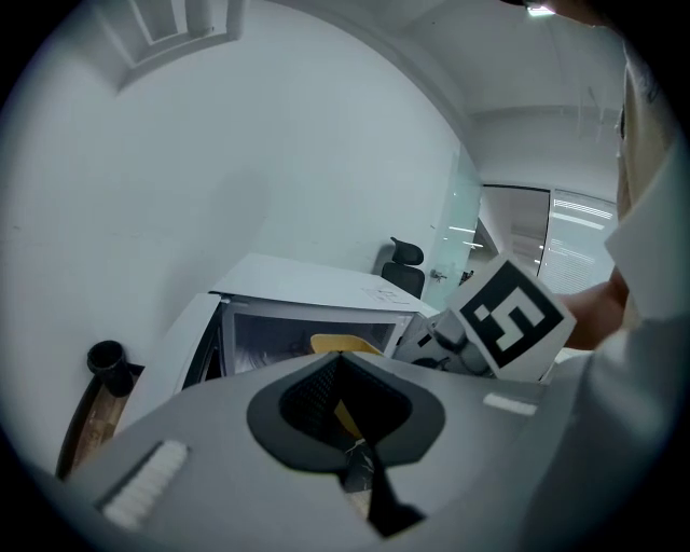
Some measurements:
**Question:** the camera and the surface at (279,315) less than 500 mm apart? (Y/N)
**Answer:** Y

**Question:** how far the container @ (343,346) from the surface at (378,125)
Use a full sentence.
**Answer:** The vector from the container @ (343,346) to the surface at (378,125) has a length of 1207 mm.

